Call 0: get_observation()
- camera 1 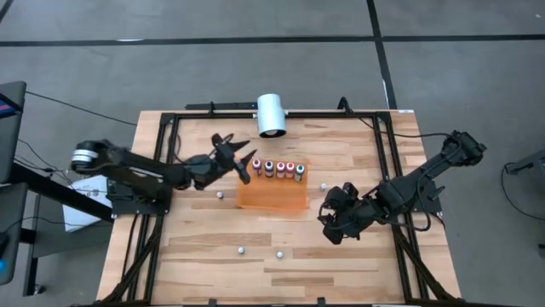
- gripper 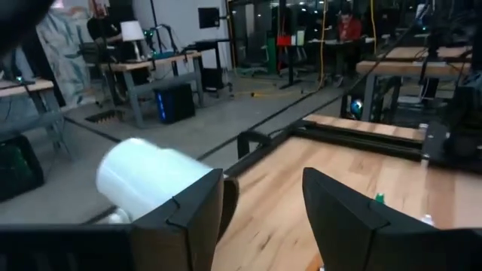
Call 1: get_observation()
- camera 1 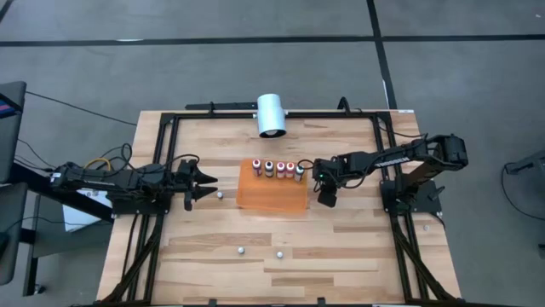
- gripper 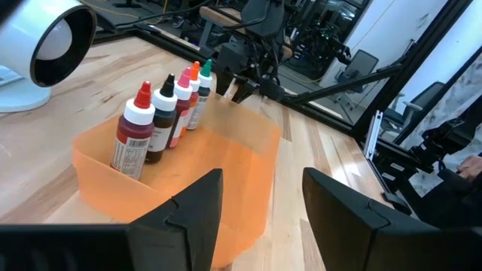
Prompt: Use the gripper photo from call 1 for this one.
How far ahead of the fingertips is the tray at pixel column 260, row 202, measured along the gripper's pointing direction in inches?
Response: roughly 5.2 inches

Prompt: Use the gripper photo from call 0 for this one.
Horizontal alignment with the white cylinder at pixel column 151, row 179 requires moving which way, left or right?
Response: left

